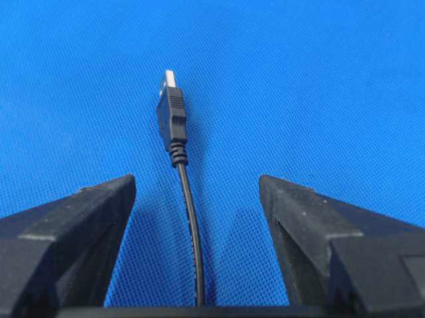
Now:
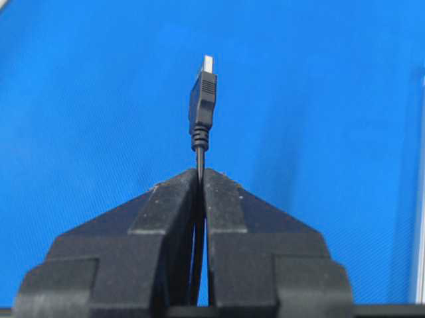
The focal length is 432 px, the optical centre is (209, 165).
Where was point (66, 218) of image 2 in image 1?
[39, 179]
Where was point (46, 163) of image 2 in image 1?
[16, 119]
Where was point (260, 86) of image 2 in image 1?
[268, 34]
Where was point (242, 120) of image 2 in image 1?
[248, 70]
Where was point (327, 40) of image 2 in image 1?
out of view
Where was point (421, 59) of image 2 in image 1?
out of view
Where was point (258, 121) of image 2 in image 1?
[267, 71]
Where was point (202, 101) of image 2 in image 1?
moved
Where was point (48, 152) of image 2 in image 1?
[19, 106]
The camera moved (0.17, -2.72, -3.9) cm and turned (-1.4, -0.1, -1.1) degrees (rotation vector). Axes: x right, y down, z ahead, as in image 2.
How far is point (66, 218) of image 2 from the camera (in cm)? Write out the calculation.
Same point in image 1: (39, 179)
Lens distortion: small
Without the rotation = (39, 179) rotated by (1.4, 0.1, 1.1) degrees = (40, 165)
Shift in y = 165 - 218 = -53 px
Pixels from centre = 165 - 165 = 0 px
Depth = (focal length * move down - pixels from centre * move ahead) / shift = (432 * (-2.72) - 0 * (-3.9)) / (-53) = (-1175.04 - 0) / (-53) = -1175.04 / (-53) = 22.2 cm
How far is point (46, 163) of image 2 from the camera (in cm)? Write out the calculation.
Same point in image 1: (16, 119)
Lens distortion: small
Without the rotation = (16, 119) rotated by (1.4, 0.1, 1.1) degrees = (17, 105)
Shift in y = 105 - 163 = -58 px
Pixels from centre = 105 - 165 = -60 px
Depth = (focal length * move down - pixels from centre * move ahead) / shift = (432 * (-2.72) - (-60) * (-3.9)) / (-58) = (-1175.04 - 234) / (-58) = -1409.04 / (-58) = 24.3 cm
